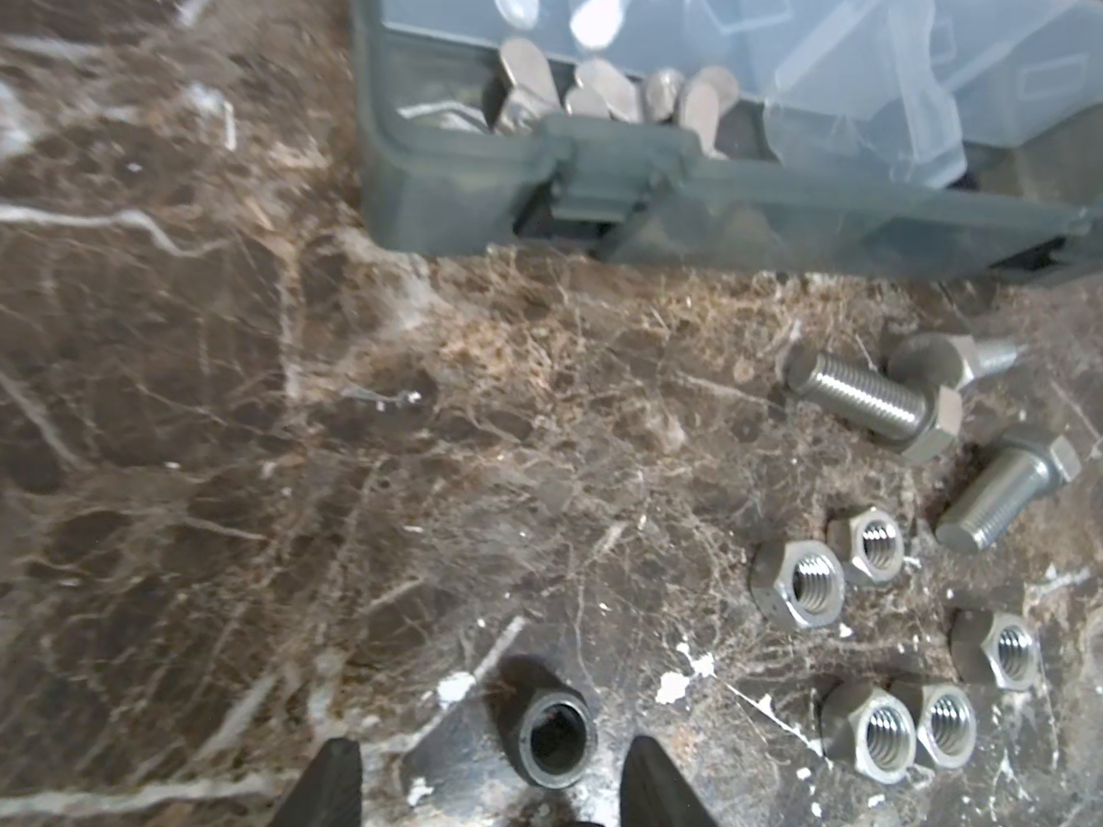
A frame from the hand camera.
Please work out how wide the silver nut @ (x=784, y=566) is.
About 0.028 m.
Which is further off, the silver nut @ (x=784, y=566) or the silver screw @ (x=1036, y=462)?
The silver screw is more distant.
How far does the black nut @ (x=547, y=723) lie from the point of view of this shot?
0.141 m from the camera.
